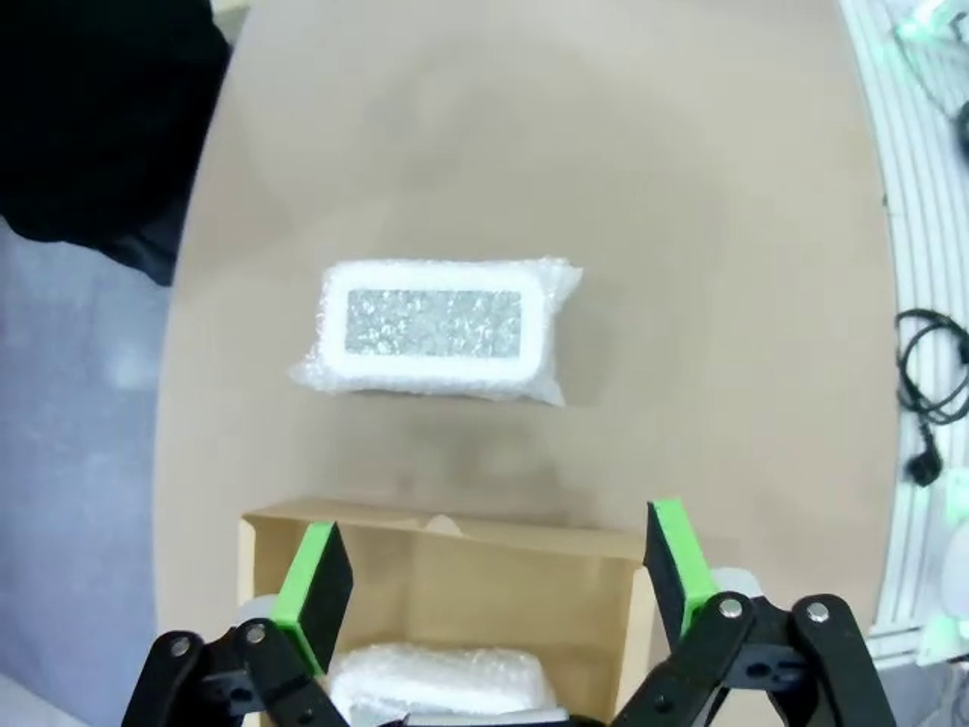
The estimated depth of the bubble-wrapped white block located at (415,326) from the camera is 13.0 inches.
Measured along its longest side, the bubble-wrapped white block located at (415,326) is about 5.8 inches.
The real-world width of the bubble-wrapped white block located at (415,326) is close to 3.2 inches.
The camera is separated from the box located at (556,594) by 14.2 inches.
